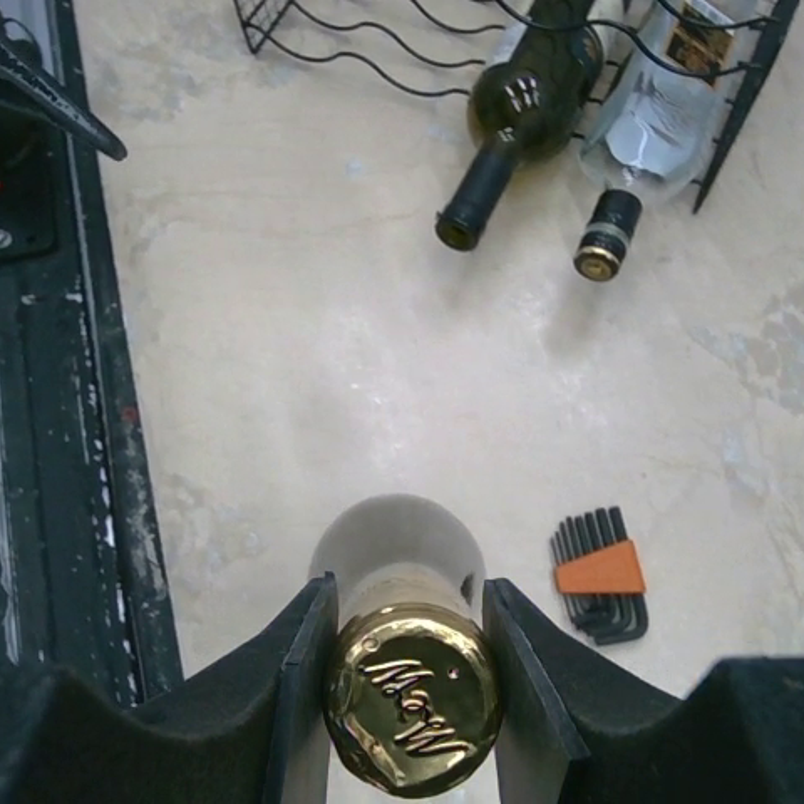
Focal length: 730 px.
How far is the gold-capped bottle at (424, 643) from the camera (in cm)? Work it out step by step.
Real span ≈ 2.3 cm
Endpoints: (334, 654), (482, 637)
Span in pixels = √((482 − 334)² + (654 − 637)²) = 149 px
Depth = focal length × real span ÷ span in pixels = 730 × 2.3 ÷ 149 = 11.3 cm
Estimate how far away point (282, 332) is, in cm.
49.0
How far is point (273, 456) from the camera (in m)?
0.46
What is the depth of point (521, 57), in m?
0.47
